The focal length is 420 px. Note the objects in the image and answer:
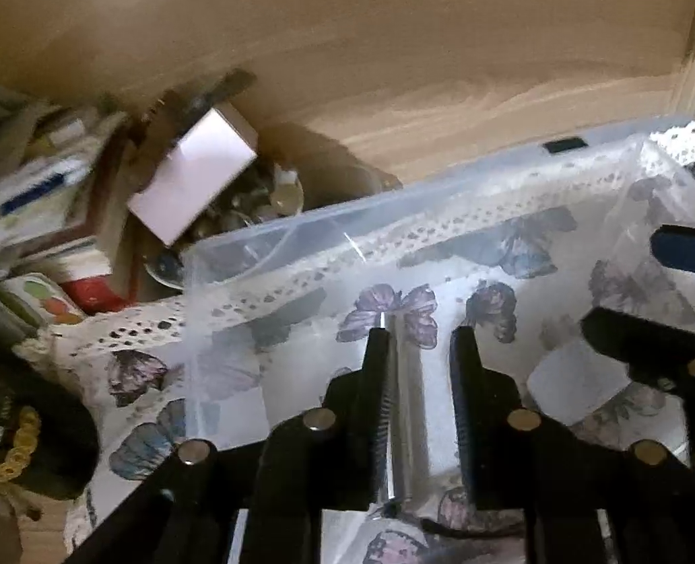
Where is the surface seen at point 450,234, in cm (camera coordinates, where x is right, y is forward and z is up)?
(6.5, 25.4, 3.0)

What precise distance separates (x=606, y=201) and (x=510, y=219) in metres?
0.080

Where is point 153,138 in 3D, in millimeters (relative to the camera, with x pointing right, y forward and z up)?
(-99, 179, 66)

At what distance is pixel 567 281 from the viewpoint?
221 mm

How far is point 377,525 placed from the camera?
16.1cm

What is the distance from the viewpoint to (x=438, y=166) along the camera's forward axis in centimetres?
32.6

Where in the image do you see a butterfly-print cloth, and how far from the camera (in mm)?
(147, 367), 210 mm

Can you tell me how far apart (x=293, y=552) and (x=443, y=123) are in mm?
305

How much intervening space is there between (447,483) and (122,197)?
213 mm

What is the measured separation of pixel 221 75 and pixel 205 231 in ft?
0.326

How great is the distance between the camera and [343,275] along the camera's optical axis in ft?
0.796

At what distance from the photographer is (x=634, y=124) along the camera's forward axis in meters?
0.301

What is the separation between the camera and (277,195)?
23.4 centimetres

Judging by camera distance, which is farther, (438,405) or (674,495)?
(438,405)

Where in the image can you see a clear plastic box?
(262, 232)

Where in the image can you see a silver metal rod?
(399, 408)

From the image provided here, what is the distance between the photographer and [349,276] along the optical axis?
0.799 feet

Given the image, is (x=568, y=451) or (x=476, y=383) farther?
(x=476, y=383)

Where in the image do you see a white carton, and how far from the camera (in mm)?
(194, 178), 197 mm

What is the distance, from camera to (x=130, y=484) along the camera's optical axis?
179 millimetres

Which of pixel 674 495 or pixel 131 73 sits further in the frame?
pixel 131 73
